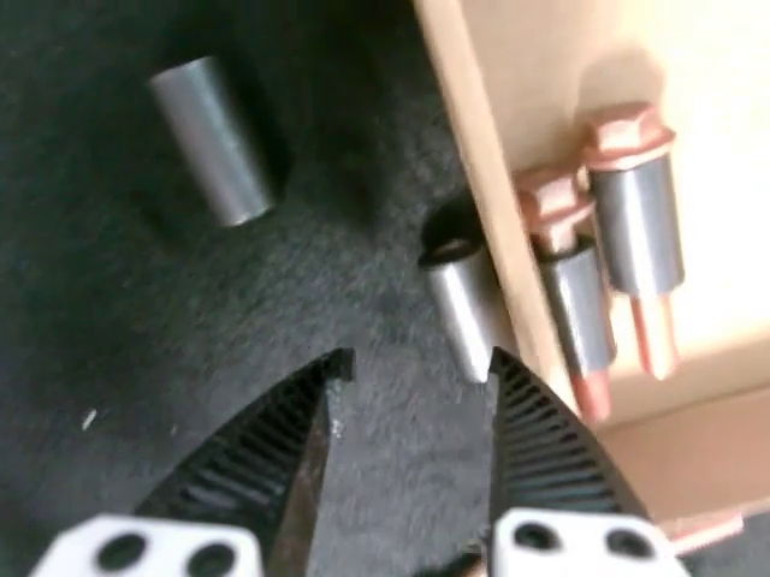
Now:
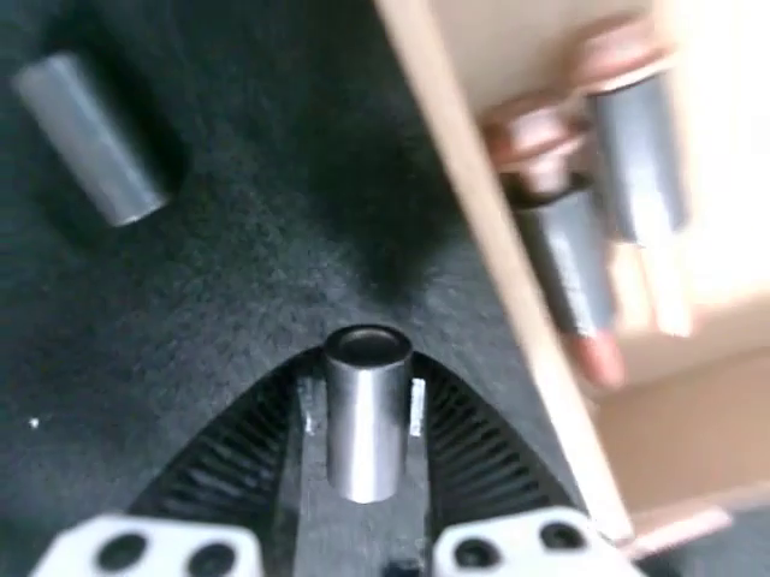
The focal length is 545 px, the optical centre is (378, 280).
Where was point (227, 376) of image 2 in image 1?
hidden
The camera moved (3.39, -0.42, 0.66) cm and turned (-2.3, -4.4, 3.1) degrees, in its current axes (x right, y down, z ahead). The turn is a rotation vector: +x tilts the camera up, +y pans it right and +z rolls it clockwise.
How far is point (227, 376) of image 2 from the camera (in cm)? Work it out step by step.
Same point in image 1: hidden, so can't triangulate
Depth ≈ 16.6 cm
